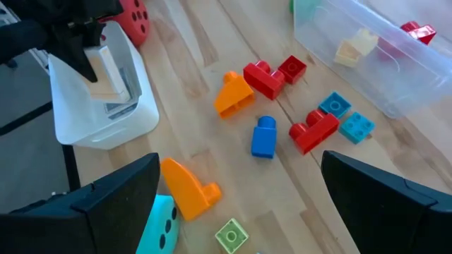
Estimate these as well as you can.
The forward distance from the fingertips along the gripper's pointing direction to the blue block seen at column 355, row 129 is eight inches.
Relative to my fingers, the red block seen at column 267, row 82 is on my right.
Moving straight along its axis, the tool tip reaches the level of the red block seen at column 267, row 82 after ten inches.
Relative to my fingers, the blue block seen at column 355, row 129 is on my right.
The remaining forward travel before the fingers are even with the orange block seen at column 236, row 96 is ten inches.
